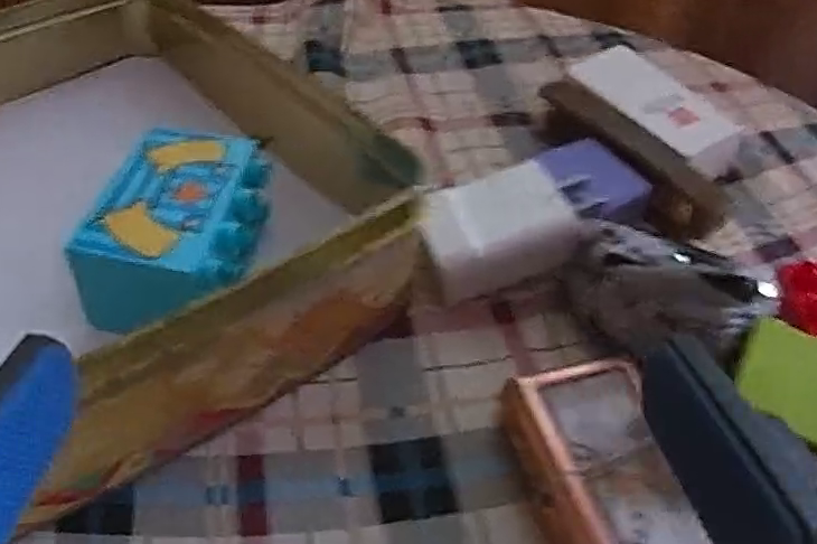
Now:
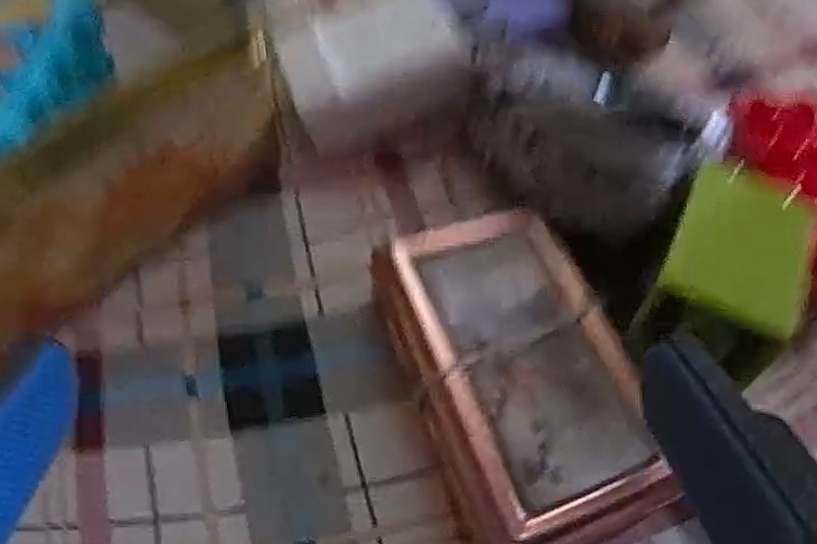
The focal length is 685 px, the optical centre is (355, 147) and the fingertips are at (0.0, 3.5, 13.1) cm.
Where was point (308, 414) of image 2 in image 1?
[448, 510]
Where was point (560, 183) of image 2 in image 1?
[651, 331]
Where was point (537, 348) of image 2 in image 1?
[636, 459]
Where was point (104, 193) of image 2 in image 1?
[290, 323]
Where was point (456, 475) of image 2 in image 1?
out of view
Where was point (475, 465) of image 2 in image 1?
[590, 543]
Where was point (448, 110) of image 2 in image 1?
[554, 272]
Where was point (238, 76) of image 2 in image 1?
[404, 236]
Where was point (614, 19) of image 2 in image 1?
[688, 195]
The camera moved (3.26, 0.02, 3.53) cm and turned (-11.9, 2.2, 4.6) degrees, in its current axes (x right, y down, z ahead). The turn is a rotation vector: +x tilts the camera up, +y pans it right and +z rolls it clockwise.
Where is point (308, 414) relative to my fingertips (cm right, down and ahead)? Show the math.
In image 1: (448, 510)
Lens distortion: too large to triangulate
Depth by eye ≈ 13.6 cm
Right of the camera ≈ -1.0 cm
Down from the camera ≈ 5.6 cm
Offset = (right, down, depth) - fingertips = (-1.0, 5.6, 13.6) - (0.0, 3.5, 13.1) = (-1.0, 2.1, 0.5) cm
Would the fingertips close on that exact spot? no
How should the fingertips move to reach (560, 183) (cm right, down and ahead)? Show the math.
In image 1: (651, 331)
Lens distortion: too large to triangulate
Depth by eye ≈ 14.8 cm
Right of the camera ≈ 4.6 cm
Down from the camera ≈ 0.8 cm
Offset = (right, down, depth) - fingertips = (4.6, 0.8, 14.8) - (0.0, 3.5, 13.1) = (4.6, -2.7, 1.7) cm
Would the fingertips close on that exact spot? no
